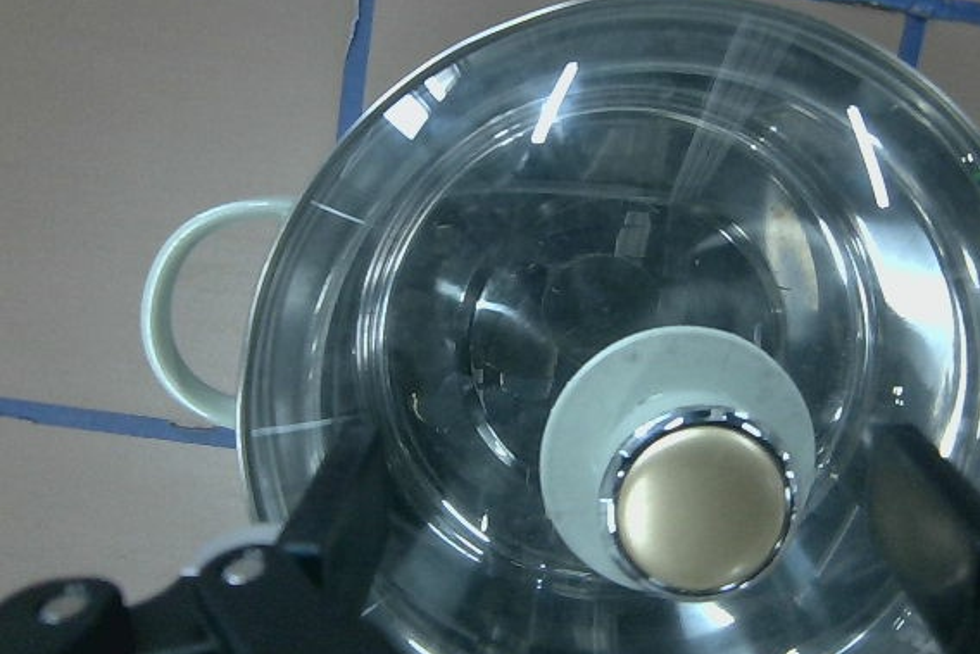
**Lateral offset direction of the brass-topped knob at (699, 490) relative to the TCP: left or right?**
Right.

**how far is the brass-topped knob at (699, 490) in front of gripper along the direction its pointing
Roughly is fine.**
1 centimetre.

